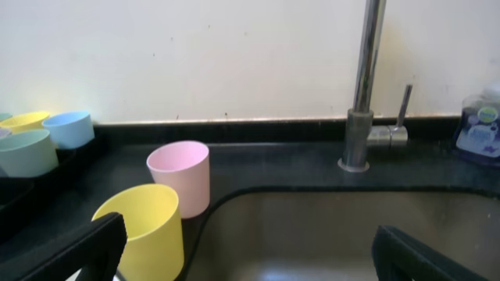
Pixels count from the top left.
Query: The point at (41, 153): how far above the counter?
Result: 68 millimetres
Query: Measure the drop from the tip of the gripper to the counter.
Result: 168 millimetres
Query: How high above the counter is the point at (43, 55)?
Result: 196 millimetres
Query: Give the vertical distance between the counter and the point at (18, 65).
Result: 180 millimetres
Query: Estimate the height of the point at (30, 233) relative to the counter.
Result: 0 millimetres
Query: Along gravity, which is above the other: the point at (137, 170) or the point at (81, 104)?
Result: the point at (81, 104)
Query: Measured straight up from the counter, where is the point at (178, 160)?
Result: 65 millimetres
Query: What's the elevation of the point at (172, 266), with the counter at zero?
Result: 34 millimetres
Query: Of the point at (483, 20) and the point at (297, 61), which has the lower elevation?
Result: the point at (297, 61)
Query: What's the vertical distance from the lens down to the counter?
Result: 244 millimetres
